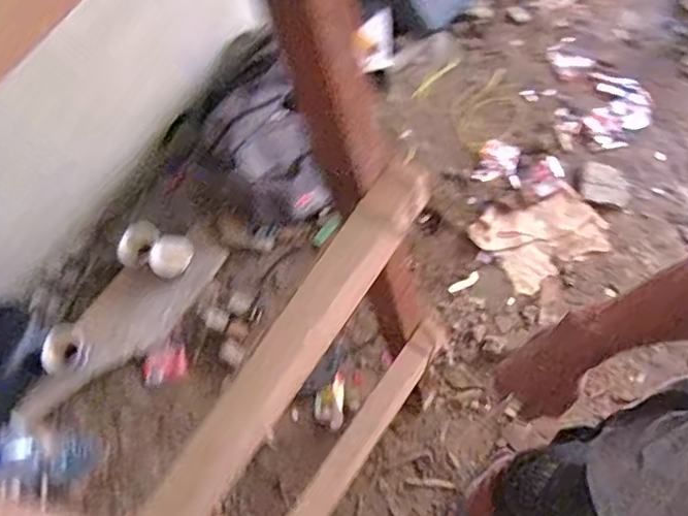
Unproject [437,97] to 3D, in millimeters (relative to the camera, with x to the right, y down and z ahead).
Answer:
(219, -374, 1462)

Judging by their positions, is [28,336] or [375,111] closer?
[28,336]

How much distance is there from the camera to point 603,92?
150.1 cm

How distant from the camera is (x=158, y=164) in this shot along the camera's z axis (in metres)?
1.347

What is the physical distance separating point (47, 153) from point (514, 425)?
3.522ft

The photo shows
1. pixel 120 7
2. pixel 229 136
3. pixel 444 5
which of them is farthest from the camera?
pixel 444 5

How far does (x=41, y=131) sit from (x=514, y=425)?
1.097 meters

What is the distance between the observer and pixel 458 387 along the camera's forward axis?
1298 millimetres

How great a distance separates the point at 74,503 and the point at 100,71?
842mm

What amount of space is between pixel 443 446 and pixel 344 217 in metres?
0.532

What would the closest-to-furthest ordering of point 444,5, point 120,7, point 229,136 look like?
point 120,7 < point 229,136 < point 444,5

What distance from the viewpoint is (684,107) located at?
147.9cm

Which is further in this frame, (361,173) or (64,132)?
(361,173)

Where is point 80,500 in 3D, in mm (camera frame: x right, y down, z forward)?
(-515, 474, 1236)

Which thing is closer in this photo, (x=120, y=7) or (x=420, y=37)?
(x=120, y=7)

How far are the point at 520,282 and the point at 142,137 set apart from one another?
868mm

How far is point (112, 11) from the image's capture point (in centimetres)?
117.7

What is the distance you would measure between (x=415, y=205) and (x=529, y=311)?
2.791 ft

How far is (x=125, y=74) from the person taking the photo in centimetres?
124.5

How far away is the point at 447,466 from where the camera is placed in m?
1.262

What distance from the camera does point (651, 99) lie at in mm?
1487

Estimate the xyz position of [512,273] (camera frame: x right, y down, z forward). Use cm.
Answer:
(37.3, 3.5, 138.6)

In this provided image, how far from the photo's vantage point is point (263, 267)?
1.377 m
